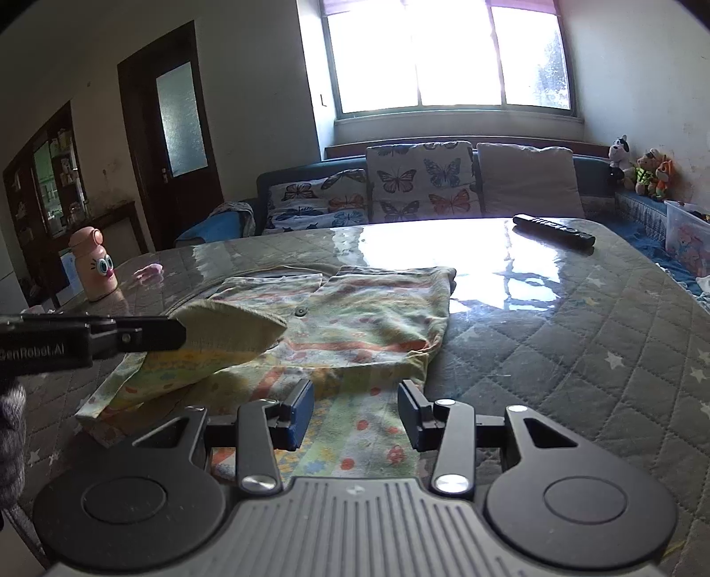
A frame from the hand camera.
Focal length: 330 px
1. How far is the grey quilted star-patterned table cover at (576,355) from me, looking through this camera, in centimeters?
24.3cm.
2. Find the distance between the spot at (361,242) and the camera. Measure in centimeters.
56.6cm.
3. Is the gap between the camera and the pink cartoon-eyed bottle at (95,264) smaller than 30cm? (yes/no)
No.
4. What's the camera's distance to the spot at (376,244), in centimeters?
55.0cm.
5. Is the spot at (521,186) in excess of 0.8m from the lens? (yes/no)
Yes.
